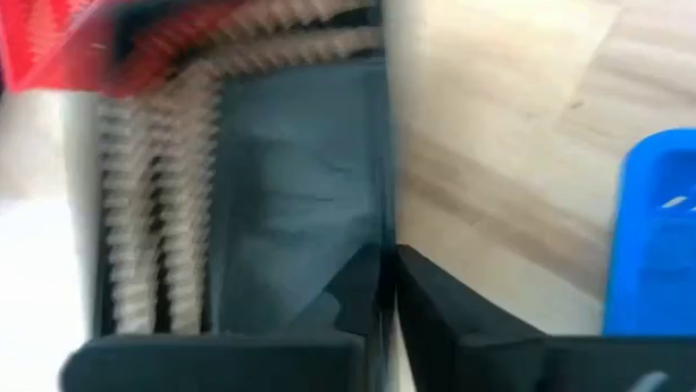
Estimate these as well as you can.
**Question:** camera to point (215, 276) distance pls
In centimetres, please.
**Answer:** about 17 cm

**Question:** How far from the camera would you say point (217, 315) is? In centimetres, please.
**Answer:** about 16 cm

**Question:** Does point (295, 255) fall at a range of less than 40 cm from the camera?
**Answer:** yes

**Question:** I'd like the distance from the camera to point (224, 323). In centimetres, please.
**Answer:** about 16 cm

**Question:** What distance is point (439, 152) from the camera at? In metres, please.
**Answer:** about 0.14 m

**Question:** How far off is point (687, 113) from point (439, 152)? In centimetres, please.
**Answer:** about 8 cm

